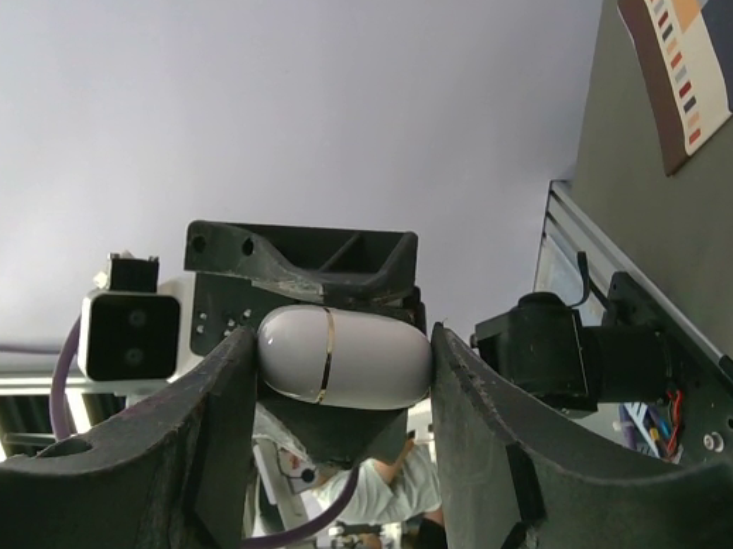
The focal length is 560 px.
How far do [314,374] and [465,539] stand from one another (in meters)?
0.049

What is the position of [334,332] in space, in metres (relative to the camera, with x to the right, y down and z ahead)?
(-0.008, 0.014, 0.130)

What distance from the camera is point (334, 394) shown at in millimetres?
131

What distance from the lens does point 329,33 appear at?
60.3 centimetres

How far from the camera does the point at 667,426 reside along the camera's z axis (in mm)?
444

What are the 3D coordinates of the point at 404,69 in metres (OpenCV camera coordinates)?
(0.043, -0.233, 0.625)

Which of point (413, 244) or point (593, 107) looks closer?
point (413, 244)

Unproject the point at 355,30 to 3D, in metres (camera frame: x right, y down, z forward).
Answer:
(-0.012, -0.269, 0.602)

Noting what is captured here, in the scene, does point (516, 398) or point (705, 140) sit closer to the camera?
point (516, 398)

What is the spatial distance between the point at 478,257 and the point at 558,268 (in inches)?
4.31

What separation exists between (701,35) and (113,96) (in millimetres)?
580

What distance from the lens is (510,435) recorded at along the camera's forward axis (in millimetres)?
79

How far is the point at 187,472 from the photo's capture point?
0.254 ft

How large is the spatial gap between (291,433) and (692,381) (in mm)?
356

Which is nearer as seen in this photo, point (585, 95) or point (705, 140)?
point (705, 140)

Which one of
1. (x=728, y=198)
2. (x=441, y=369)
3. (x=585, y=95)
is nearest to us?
(x=441, y=369)

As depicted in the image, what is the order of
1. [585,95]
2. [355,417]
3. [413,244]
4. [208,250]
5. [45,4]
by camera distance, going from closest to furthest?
[355,417] → [413,244] → [208,250] → [45,4] → [585,95]

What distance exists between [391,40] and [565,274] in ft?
1.114

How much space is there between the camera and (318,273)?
16.6 cm

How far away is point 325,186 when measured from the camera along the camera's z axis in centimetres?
69.1

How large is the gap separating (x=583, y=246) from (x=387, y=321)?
52.6 centimetres

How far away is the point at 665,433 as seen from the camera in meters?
0.448

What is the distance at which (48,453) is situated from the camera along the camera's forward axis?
7.0 cm
